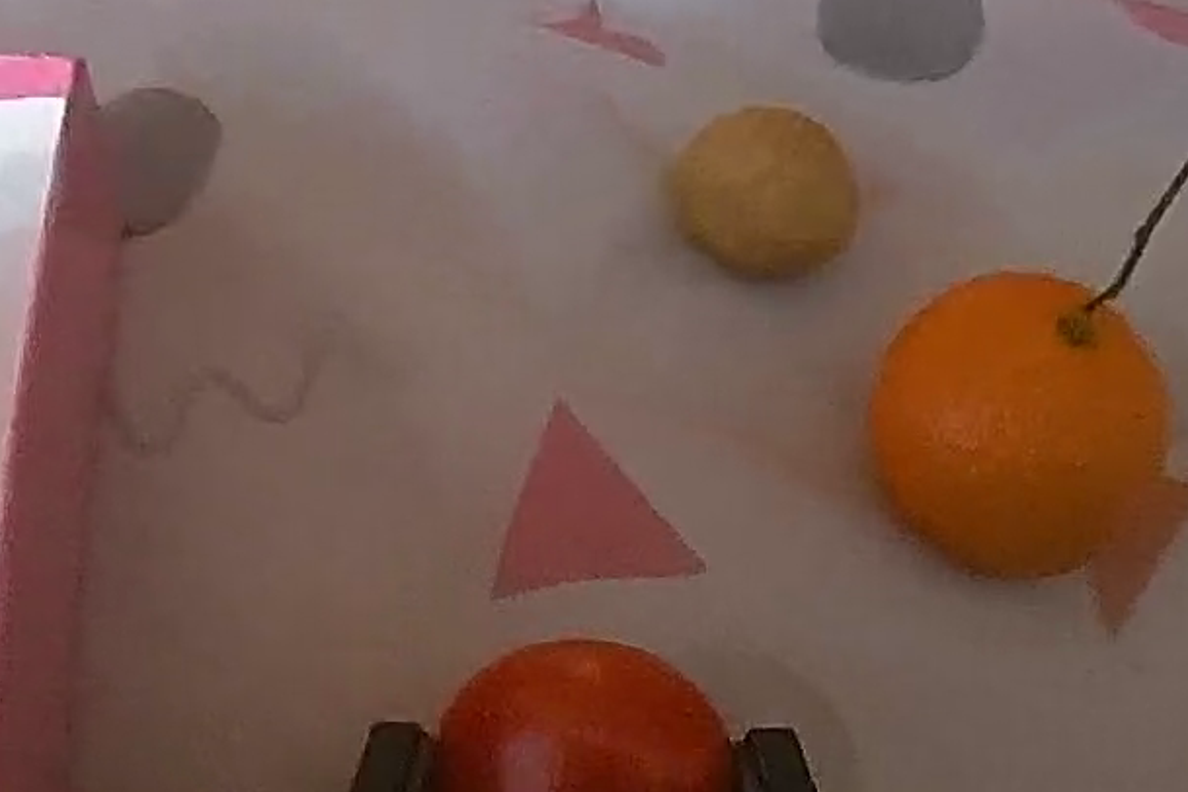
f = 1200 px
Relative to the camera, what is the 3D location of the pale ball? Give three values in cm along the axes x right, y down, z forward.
(2.6, -3.6, 16.7)

